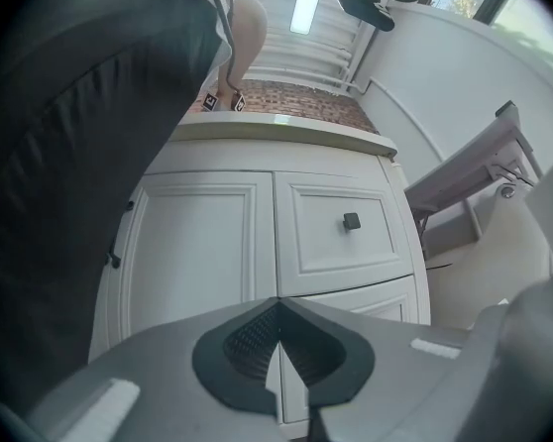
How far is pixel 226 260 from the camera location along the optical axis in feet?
0.695

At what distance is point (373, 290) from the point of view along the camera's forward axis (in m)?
0.217

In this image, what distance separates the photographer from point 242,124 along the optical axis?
10.79 inches

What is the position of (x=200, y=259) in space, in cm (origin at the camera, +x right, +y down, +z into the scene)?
(-11.4, 5.7, 20.7)

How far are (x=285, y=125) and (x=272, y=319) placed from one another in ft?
1.079

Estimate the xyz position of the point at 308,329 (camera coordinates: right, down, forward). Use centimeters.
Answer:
(1.8, 6.0, 7.0)

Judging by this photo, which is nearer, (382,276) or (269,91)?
(382,276)

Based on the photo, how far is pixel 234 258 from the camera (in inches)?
8.45

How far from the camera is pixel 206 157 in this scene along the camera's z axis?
0.275 meters

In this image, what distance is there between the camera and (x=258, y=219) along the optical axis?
0.240 meters

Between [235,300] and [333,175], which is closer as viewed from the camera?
[235,300]

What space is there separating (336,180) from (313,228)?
11.9cm

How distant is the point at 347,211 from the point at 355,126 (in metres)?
1.427

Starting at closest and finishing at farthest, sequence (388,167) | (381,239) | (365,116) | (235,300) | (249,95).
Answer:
(235,300), (381,239), (388,167), (249,95), (365,116)

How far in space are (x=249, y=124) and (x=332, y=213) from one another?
0.243 metres

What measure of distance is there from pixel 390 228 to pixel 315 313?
0.295m

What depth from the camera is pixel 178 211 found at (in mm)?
229

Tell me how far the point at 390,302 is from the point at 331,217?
19.8 centimetres

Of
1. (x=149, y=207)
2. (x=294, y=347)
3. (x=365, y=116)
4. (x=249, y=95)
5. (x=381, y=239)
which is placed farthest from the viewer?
(x=365, y=116)

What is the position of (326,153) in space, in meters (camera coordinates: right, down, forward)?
(0.114, -0.158, 0.319)

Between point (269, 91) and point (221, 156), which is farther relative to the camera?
point (269, 91)

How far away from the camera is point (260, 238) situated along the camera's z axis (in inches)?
8.99

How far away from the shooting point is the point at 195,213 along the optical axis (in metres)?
0.233
